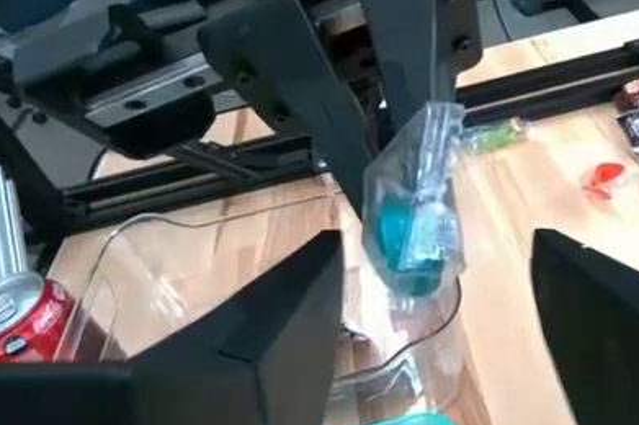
How far must you still advance to be level with the can, in inches? Answer in a sentence.
Answer:
The forward offset of the can from the gripper's fingertips along the gripper's pointing direction is 7.0 inches.
In this picture, the can is left of the gripper or right? Answer in a sentence.
Answer:
In the photo, the can is found to the left of the gripper.
